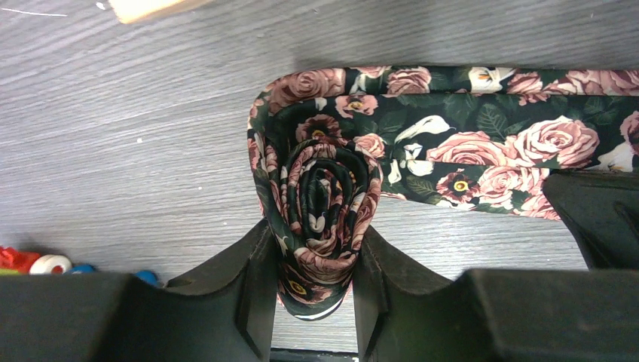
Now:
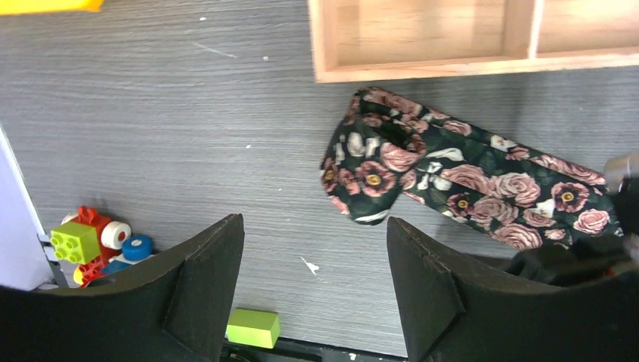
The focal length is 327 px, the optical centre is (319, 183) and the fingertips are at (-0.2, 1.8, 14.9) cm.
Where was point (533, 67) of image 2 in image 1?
out of view
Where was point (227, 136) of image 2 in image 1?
[110, 132]
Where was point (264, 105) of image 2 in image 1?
[131, 80]
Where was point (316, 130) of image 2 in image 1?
[211, 98]
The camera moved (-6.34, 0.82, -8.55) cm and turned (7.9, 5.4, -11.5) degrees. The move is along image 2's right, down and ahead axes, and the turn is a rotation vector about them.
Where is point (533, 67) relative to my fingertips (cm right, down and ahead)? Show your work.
Match in image 1: out of view, so can't triangulate
Depth ≈ 16.7 cm
Right of the camera ≈ 11.1 cm
Down from the camera ≈ -6.0 cm
From the fingertips = (right, down, depth) - fingertips = (11.1, -6.0, 16.7) - (-0.2, 1.8, 14.9) = (11.3, -7.8, 1.8) cm
Between the fingers? no
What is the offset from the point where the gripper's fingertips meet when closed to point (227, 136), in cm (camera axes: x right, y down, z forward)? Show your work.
Match in image 1: (110, 132)
Lens distortion: small
Without the rotation = (110, 132) rotated by (-7.9, -5.4, 11.5) degrees = (80, 130)
Disparity in x = 80 - 227 = -147 px
Pixels from centre = 80 - 319 = -239 px
Depth = (focal length × move right - pixels from centre × move ahead) / disparity = (327 × (-6.34) - (-239) × (-8.55)) / (-147) = (-2073.18 - 2043.45) / (-147) = -4116.63 / (-147) = 28.0 cm
Right of the camera = (x - centre x) × depth / focal length = (227 - 319) × 28.0 / 327 = -7.9 cm
Down from the camera = (y - centre y) × depth / focal length = (136 - 183) × 28.0 / 327 = -4.0 cm
From the fingertips = (right, down, depth) - fingertips = (-7.9, -4.0, 28.0) - (-0.2, 1.8, 14.9) = (-7.7, -5.8, 13.1) cm
Between the fingers? no
